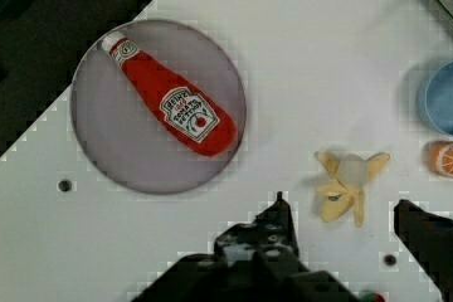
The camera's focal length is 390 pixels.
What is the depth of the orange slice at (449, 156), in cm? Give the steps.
Actual size ≈ 4.9 cm
Edges: (449, 141), (449, 176)
Size in pixels = 176 - 141 = 35 px
Depth = focal length * actual size / size in pixels = 390 * 4.9 / 35 = 54.6 cm
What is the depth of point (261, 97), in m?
0.555
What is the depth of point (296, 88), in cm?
55.7
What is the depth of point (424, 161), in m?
0.562
